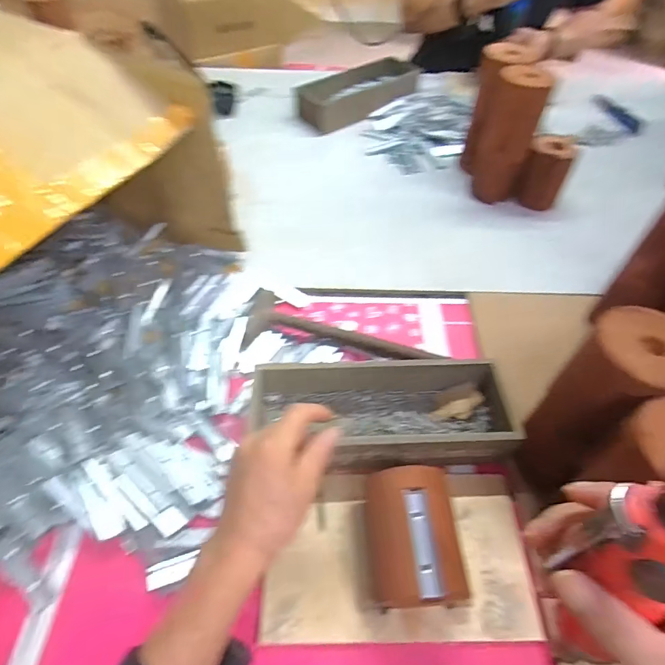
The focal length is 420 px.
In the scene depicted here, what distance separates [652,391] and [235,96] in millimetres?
983

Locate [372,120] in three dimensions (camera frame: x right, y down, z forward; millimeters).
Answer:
(88, -460, 908)

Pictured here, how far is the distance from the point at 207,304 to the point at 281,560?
335 millimetres

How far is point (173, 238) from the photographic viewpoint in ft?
2.084

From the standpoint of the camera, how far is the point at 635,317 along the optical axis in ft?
1.083

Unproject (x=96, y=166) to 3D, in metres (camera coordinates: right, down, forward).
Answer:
(-0.221, -0.155, 0.392)

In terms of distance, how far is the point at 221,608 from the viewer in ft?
0.889

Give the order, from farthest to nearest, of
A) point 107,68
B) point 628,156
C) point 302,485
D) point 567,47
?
point 567,47, point 628,156, point 107,68, point 302,485

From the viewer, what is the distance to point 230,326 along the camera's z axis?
1.785 feet

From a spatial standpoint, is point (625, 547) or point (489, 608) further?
point (489, 608)

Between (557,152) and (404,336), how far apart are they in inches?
16.40

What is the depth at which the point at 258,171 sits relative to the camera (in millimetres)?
795

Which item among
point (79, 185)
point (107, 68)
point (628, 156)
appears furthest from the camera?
point (628, 156)

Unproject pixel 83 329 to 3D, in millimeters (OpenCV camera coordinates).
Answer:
(-326, -4, 549)

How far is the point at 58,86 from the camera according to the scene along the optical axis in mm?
408

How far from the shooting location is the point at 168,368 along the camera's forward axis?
0.500m

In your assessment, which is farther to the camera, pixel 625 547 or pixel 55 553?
pixel 55 553

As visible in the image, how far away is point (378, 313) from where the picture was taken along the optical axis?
61.1cm

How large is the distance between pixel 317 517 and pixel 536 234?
1.841 feet

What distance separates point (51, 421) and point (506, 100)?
2.456 feet

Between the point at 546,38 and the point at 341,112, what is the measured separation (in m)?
0.596

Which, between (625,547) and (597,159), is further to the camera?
(597,159)

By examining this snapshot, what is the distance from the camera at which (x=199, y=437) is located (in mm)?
468
